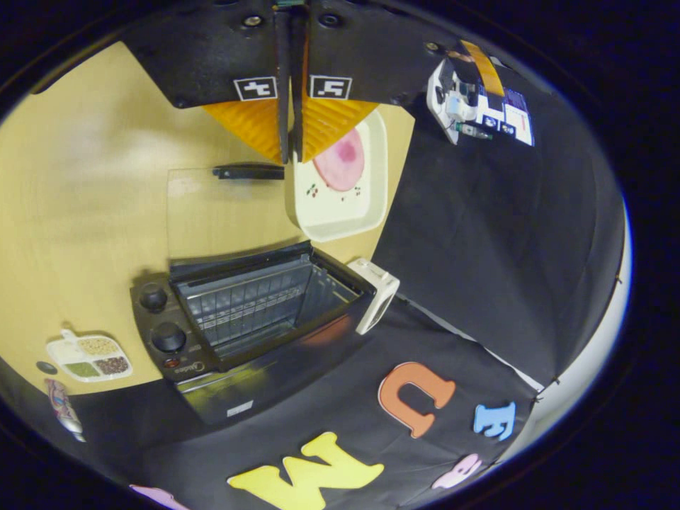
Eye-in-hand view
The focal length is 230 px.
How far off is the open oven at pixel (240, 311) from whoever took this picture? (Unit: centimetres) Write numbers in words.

Thirty-seven centimetres

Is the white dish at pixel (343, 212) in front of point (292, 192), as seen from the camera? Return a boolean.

False

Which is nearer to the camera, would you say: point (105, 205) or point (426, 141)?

Point (105, 205)

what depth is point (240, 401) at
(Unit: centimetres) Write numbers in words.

Twenty-five centimetres

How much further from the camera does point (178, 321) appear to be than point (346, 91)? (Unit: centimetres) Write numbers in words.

Thirteen centimetres

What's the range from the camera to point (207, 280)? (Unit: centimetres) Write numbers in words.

Twenty-nine centimetres

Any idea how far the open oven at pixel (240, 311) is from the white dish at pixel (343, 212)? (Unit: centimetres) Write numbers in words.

Twenty-nine centimetres

